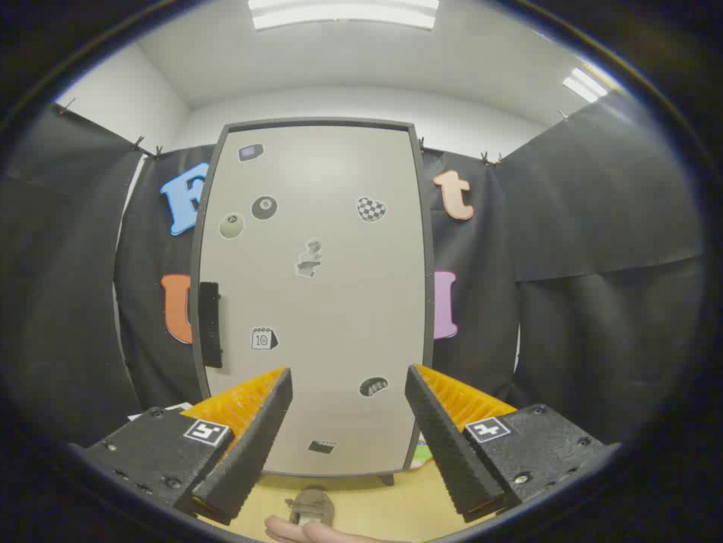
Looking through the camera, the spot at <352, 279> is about 34.8 centimeters away.
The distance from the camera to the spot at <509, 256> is 90.6 centimeters.
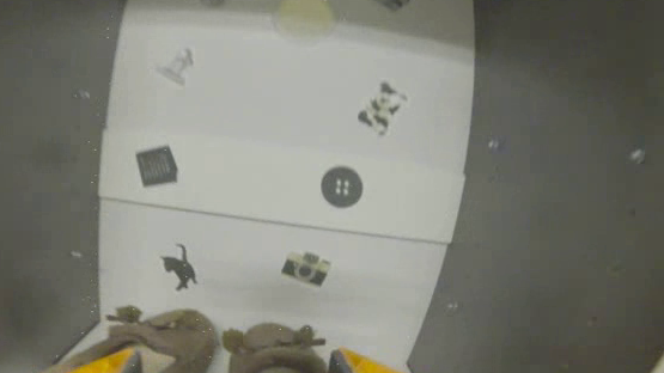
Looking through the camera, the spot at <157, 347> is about 24.0 centimeters away.
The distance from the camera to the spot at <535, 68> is 25.9 centimeters.
